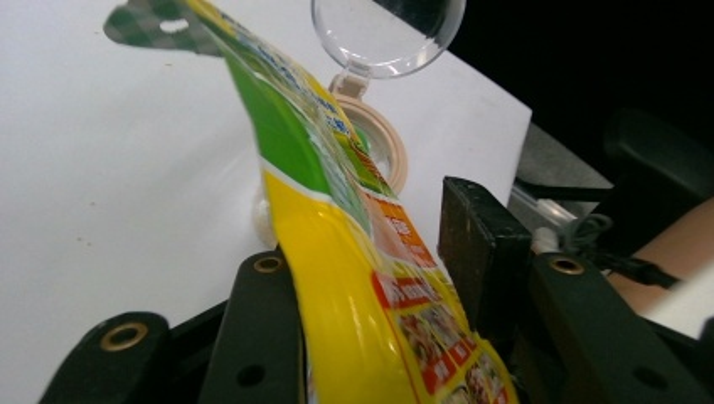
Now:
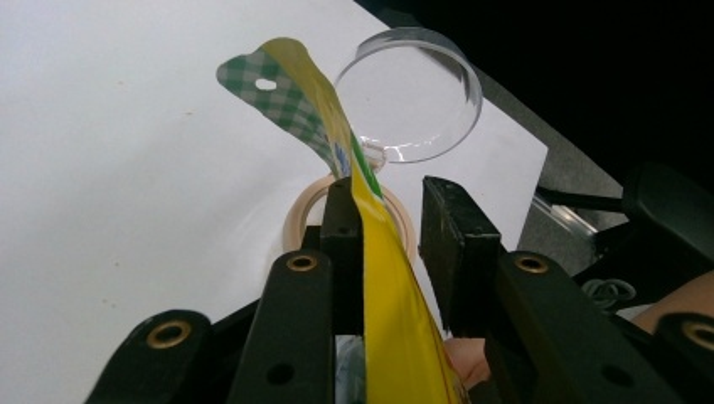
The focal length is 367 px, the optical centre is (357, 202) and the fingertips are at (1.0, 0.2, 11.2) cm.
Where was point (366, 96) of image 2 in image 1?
[348, 6]
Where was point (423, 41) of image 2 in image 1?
out of view
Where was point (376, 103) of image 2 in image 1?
[360, 14]
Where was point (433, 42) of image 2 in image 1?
out of view
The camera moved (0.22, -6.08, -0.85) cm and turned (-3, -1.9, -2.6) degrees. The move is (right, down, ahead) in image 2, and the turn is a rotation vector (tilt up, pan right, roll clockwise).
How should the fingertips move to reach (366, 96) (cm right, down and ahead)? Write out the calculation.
Match in image 1: (348, 6)
Lens distortion: small
Without the rotation = (348, 6) rotated by (3, 1.9, 2.6) degrees = (370, -19)
Parallax in y = -19 - 96 = -115 px
Pixels from centre = -19 - 202 = -221 px
Depth = (focal length · move down - pixels from centre · move ahead) / parallax = (367 · (-6.08) - (-221) · (-0.85)) / (-115) = (-2231.36 - 187.85) / (-115) = -2419.21 / (-115) = 21.0 cm
Right of the camera = (x - centre x) · depth / focal length = (366 - 357) · 21.0 / 367 = 0.5 cm
Down from the camera = (y - centre y) · depth / focal length = (96 - 202) · 21.0 / 367 = -6.1 cm
From the fingertips = (right, down, depth) - fingertips = (0.5, -6.1, 21.0) - (1.0, 0.2, 11.2) = (-0.5, -6.3, 9.8) cm
Between the fingers? no
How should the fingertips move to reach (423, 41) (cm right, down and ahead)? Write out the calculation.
Match in image 1: out of view, so can't triangulate
Depth by eye ≈ 16.5 cm
Right of the camera = (x - centre x) · depth / focal length = (423 - 357) · 16.5 / 367 = 3.0 cm
Down from the camera = (y - centre y) · depth / focal length = (41 - 202) · 16.5 / 367 = -7.2 cm
From the fingertips = (right, down, depth) - fingertips = (3.0, -7.2, 16.5) - (1.0, 0.2, 11.2) = (2.0, -7.4, 5.3) cm
Between the fingers? no
